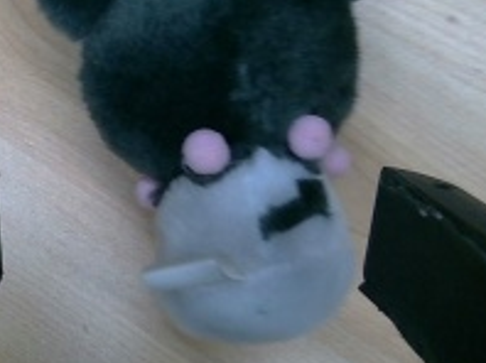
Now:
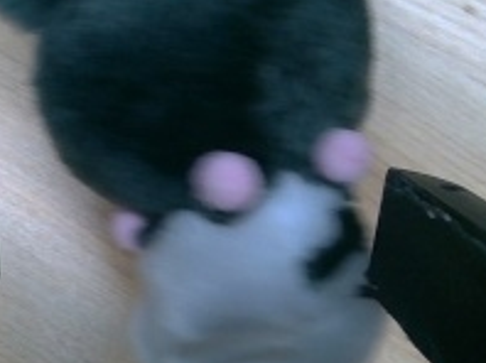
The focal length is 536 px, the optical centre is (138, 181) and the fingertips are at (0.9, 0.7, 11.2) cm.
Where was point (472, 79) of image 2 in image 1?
[454, 77]
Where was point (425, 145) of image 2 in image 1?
[414, 132]
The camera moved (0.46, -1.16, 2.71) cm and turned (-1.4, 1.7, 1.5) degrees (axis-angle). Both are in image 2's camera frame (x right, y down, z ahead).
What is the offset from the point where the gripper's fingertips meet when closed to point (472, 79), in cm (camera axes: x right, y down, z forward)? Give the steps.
Match in image 1: (454, 77)
Lens distortion: small
With the camera's turn undone = (454, 77) rotated by (1.4, -1.7, -1.5) degrees = (432, 57)
Disparity in x = 432 - 472 = -40 px
Pixels from centre = 432 - 138 = 294 px
Depth = (focal length * move right - pixels from centre * move ahead) / disparity = (536 * 0.46 - 294 * 2.71) / (-40) = (246.56 - 796.74) / (-40) = -550.18 / (-40) = 13.8 cm
Right of the camera = (x - centre x) * depth / focal length = (472 - 138) * 13.8 / 536 = 8.6 cm
Down from the camera = (y - centre y) * depth / focal length = (79 - 181) * 13.8 / 536 = -2.6 cm
From the fingertips = (right, down, depth) - fingertips = (8.6, -2.6, 13.8) - (0.9, 0.7, 11.2) = (7.7, -3.3, 2.6) cm
Between the fingers? no
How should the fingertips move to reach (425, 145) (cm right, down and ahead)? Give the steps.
Match in image 1: (414, 132)
Lens distortion: small
With the camera's turn undone = (414, 132) rotated by (1.4, -1.7, -1.5) degrees = (393, 113)
Disparity in x = 393 - 425 = -32 px
Pixels from centre = 393 - 138 = 255 px
Depth = (focal length * move right - pixels from centre * move ahead) / disparity = (536 * 0.46 - 255 * 2.71) / (-32) = (246.56 - 691.05) / (-32) = -444.49 / (-32) = 13.9 cm
Right of the camera = (x - centre x) * depth / focal length = (425 - 138) * 13.9 / 536 = 7.4 cm
Down from the camera = (y - centre y) * depth / focal length = (145 - 181) * 13.9 / 536 = -0.9 cm
From the fingertips = (right, down, depth) - fingertips = (7.4, -0.9, 13.9) - (0.9, 0.7, 11.2) = (6.5, -1.6, 2.7) cm
Between the fingers? no
